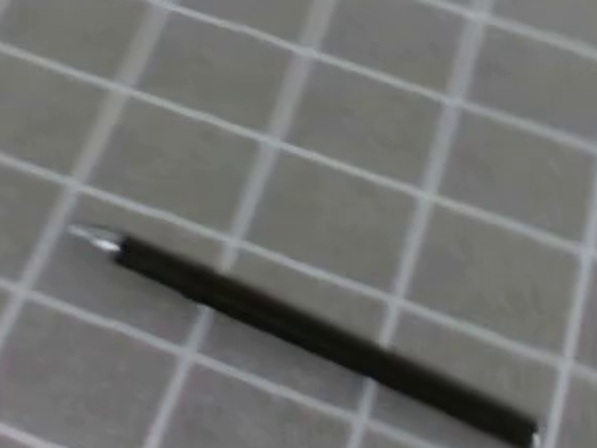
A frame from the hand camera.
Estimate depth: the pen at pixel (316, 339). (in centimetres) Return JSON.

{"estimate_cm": 39.9}

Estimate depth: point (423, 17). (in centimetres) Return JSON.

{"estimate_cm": 49.5}

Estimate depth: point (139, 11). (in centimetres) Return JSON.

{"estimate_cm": 46.5}

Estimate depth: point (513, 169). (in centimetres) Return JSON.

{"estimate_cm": 46.1}

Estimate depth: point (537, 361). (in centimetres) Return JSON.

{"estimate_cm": 41.8}

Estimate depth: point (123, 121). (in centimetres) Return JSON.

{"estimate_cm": 43.5}

